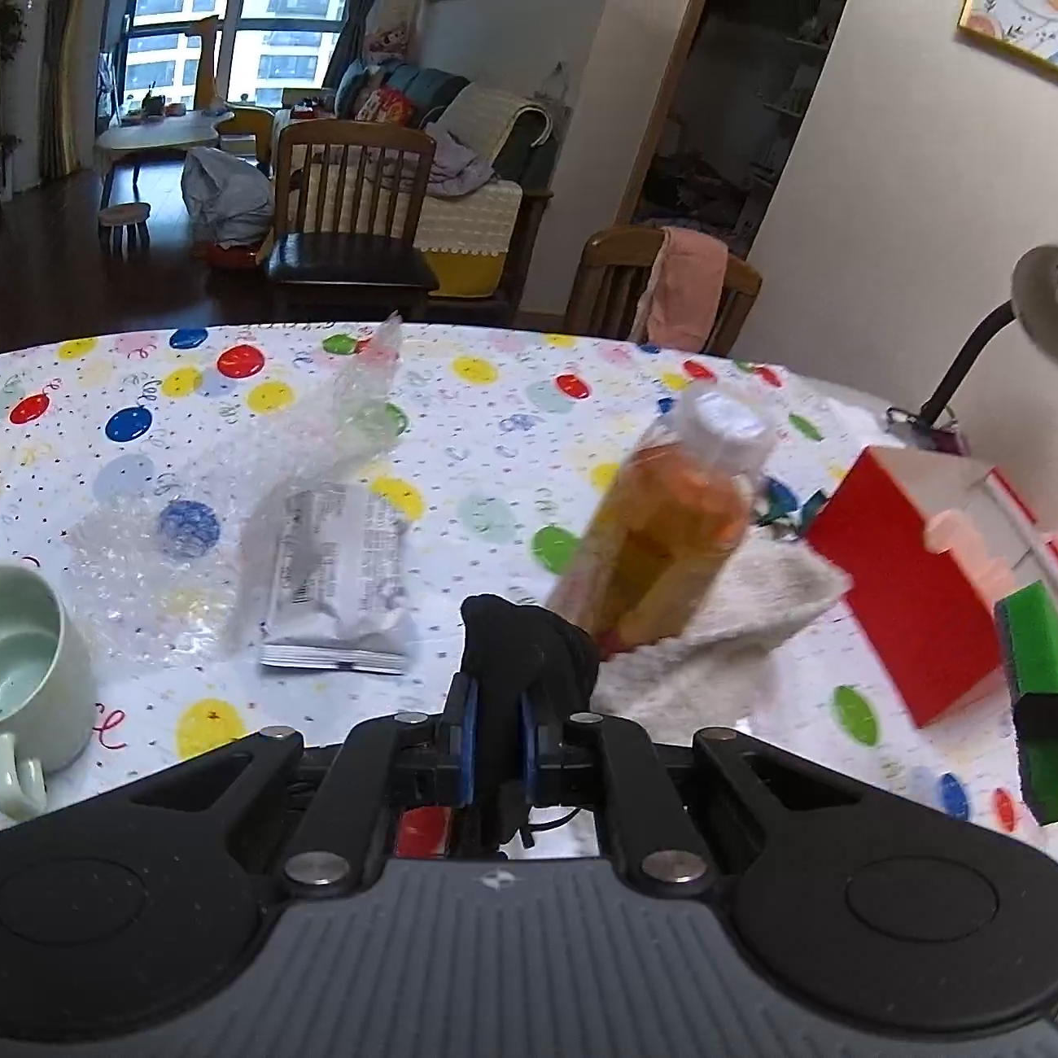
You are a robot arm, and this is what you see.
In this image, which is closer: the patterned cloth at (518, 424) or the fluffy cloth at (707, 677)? the fluffy cloth
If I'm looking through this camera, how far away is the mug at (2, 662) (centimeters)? approximately 22.8 cm
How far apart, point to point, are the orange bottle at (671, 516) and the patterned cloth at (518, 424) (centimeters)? approximately 28.4 cm
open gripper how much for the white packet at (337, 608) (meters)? approximately 0.069 m
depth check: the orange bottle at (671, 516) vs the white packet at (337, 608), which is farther the white packet
